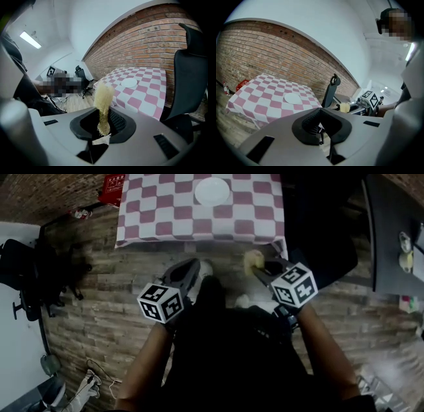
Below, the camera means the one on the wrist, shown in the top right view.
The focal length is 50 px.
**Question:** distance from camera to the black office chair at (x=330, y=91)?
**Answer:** about 24.2 inches

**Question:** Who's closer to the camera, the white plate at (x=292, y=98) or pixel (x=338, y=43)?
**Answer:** the white plate at (x=292, y=98)

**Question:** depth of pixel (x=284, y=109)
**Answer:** about 11.2 inches

